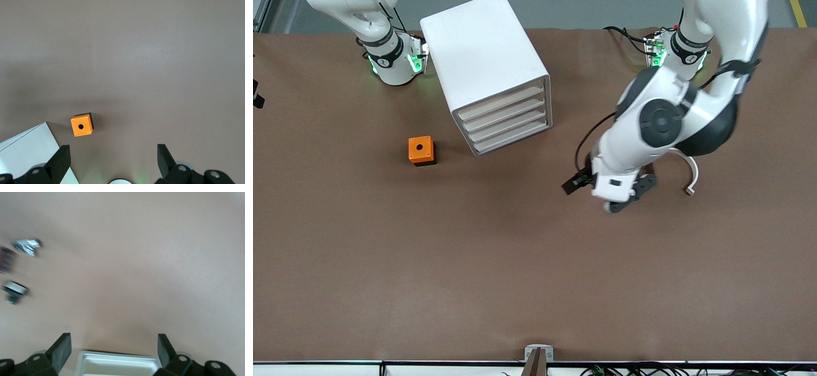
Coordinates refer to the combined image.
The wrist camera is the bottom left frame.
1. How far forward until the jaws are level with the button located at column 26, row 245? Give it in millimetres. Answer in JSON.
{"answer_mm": 209}
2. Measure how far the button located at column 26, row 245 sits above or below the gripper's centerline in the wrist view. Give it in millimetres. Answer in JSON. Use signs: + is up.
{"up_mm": 142}
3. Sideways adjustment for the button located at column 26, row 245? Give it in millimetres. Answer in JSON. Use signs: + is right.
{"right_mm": -227}
